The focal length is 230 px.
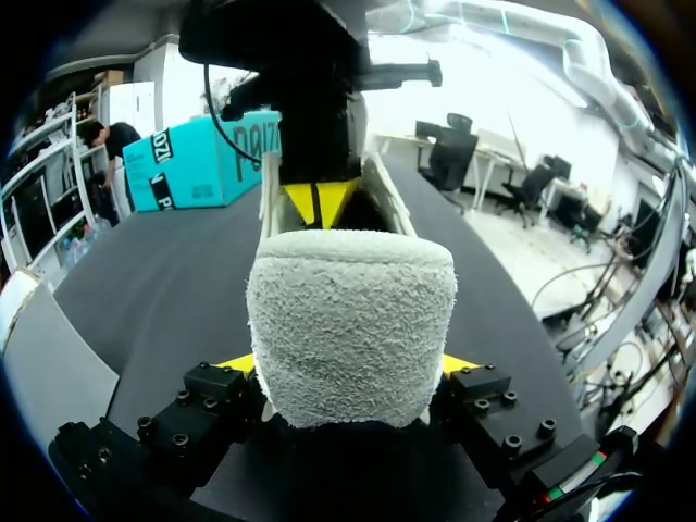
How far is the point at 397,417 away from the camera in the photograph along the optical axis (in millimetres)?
60

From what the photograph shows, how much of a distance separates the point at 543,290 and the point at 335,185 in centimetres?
202.2

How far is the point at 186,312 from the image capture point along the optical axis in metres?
0.16

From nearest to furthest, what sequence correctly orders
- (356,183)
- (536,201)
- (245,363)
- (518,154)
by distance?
(245,363) → (356,183) → (536,201) → (518,154)

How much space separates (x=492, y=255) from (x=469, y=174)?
3.16 metres

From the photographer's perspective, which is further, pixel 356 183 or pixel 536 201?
pixel 536 201

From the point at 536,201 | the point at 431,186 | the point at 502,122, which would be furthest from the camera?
the point at 502,122

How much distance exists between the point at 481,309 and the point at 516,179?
3.61 m

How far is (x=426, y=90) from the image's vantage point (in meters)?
2.25

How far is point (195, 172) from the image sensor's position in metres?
0.29

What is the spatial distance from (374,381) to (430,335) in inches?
0.76

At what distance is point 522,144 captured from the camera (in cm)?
252.5

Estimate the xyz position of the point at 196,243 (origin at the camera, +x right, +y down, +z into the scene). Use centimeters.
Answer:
(-19.5, -3.1, 24.4)

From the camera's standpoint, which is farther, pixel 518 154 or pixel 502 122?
pixel 518 154

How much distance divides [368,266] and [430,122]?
3.16 m

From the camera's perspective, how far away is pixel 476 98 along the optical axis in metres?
2.25

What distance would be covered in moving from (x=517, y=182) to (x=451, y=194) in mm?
1170

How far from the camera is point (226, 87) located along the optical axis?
2.12 metres

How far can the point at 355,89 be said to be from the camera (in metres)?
0.11

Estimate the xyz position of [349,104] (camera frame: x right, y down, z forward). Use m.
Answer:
(0.000, -0.093, 0.108)

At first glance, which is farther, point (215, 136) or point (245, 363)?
point (215, 136)

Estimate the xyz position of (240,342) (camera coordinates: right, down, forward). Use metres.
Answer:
(-0.078, 0.053, 0.145)

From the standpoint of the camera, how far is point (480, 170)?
8.404 feet
